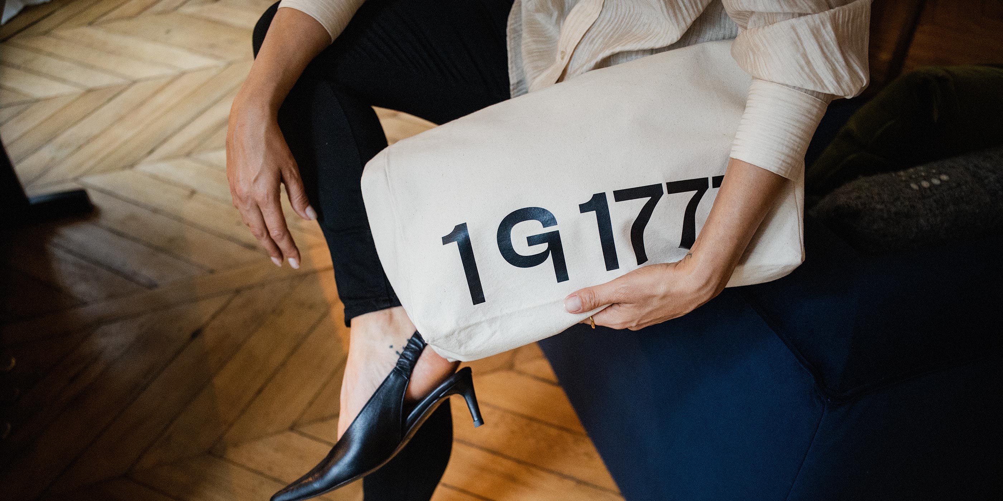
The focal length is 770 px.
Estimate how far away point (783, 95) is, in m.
0.639
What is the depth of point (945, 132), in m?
0.872
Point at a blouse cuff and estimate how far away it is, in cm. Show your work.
Position in the image: (777, 127)
Endpoints: (759, 166), (796, 88)
Size in the image = √((796 - 759)² + (166 - 88)²) = 86 px
True size ≈ 7.2 cm
Distance = focal length · true size / size in the image = 770 · 7.2 / 86 = 64.5 cm
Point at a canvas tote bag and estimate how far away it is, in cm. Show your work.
Position in the image: (564, 197)
Endpoints: (383, 263), (735, 128)
Size in the image = √((735 - 383)² + (263 - 128)²) = 377 px
True size ≈ 32.1 cm
Distance = focal length · true size / size in the image = 770 · 32.1 / 377 = 65.6 cm
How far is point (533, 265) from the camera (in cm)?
64.9
